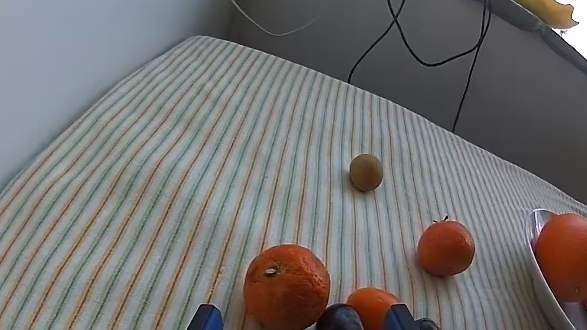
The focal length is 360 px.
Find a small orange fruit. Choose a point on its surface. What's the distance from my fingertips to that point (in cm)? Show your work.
Where the fingertips would meet: pixel (302, 311), depth ~ 13.1 cm
Small orange fruit: pixel (286, 280), depth ~ 14.3 cm
Forward = object depth - fingertip depth = 14.3 - 13.1 = 1.2 cm
Right of the fingertips ~ -0.7 cm
Down from the fingertips ~ -0.9 cm
Distance = sqrt(forward**2 + right**2 + down**2) = sqrt(1.2**2 + (-0.7)**2 + (-0.9)**2) = 1.7 cm
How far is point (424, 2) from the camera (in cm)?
45.0
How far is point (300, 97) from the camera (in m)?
0.316
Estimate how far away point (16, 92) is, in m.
0.141
